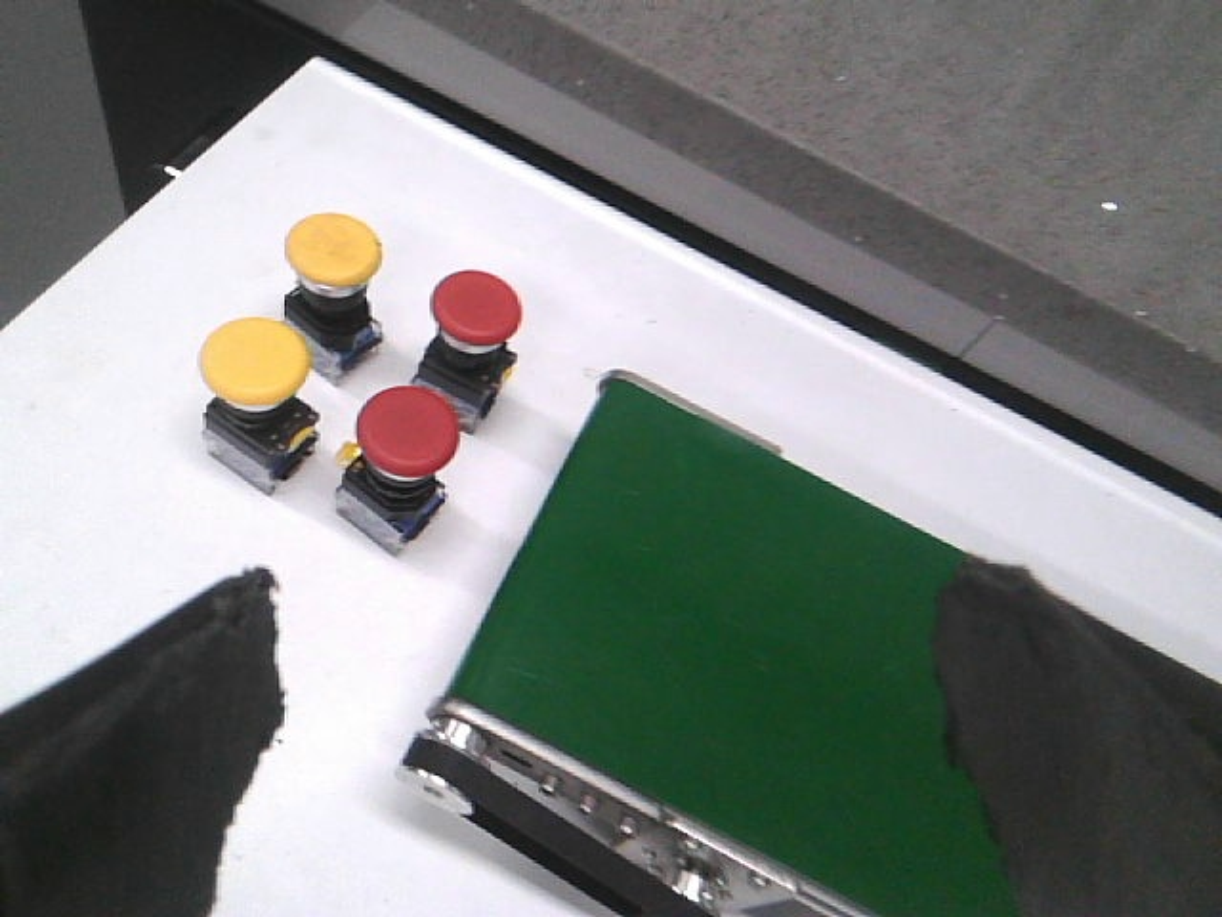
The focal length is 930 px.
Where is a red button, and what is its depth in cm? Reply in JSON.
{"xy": [405, 425], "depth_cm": 34.6}
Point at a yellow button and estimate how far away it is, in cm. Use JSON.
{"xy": [333, 249], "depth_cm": 38.2}
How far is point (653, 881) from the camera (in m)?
0.309
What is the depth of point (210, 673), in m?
0.085
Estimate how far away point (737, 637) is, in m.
0.344
